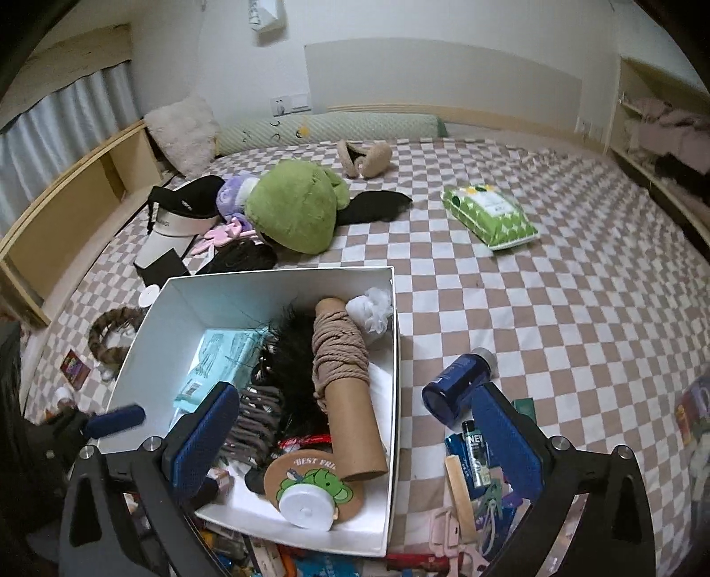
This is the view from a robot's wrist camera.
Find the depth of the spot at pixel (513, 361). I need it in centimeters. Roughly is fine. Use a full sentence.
The z-distance from the camera to the spot at pixel (513, 361) is 32 centimeters.
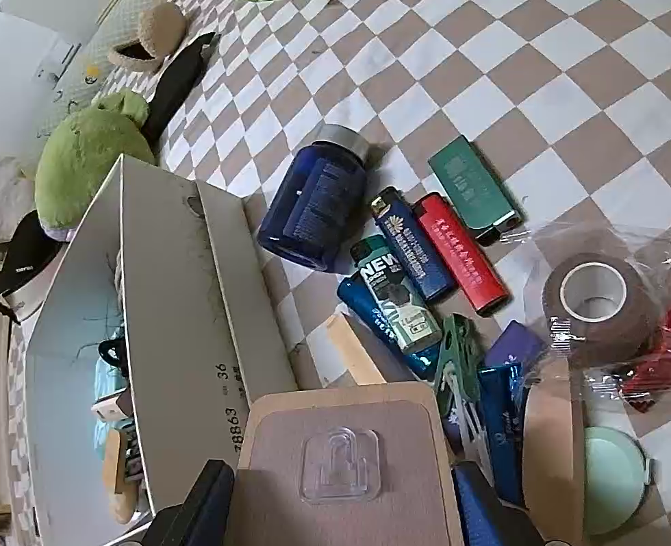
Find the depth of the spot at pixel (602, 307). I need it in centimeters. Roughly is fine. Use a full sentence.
The z-distance from the camera to the spot at pixel (602, 307) is 15 centimeters.
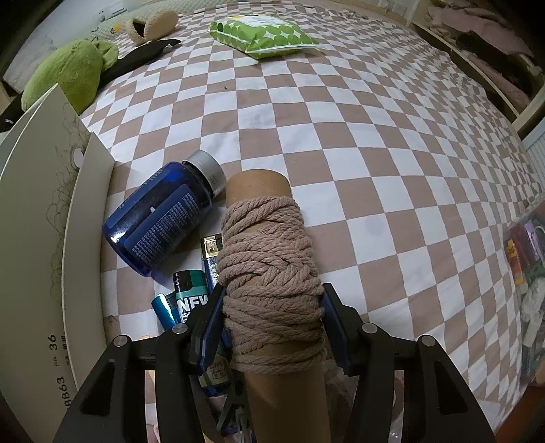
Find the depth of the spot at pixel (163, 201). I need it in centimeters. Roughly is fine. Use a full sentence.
The z-distance from the camera to the spot at pixel (163, 201) is 14 centimeters.
